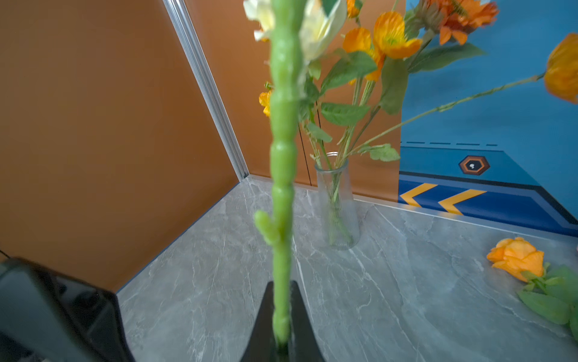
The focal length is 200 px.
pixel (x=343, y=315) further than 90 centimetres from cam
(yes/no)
No
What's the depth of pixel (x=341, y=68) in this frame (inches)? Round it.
About 7 inches
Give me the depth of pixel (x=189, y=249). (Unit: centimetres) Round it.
About 61 centimetres
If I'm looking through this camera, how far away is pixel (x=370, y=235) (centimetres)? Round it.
About 48 centimetres
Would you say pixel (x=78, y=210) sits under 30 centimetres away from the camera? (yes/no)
No
